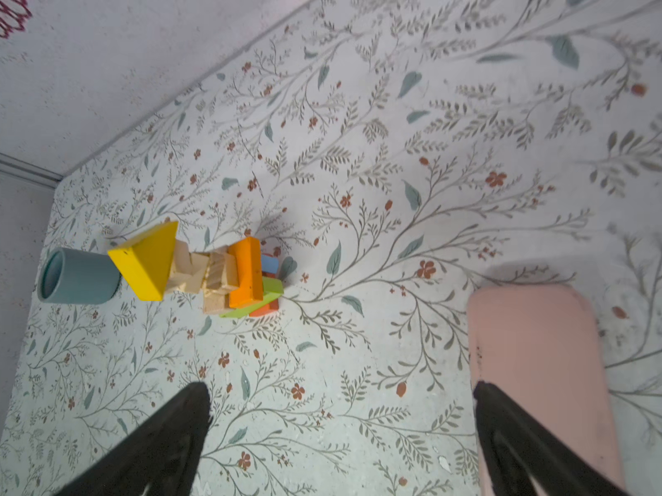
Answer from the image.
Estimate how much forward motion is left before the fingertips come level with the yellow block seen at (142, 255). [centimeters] 10.6 centimetres
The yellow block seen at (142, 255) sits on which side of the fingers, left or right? Left
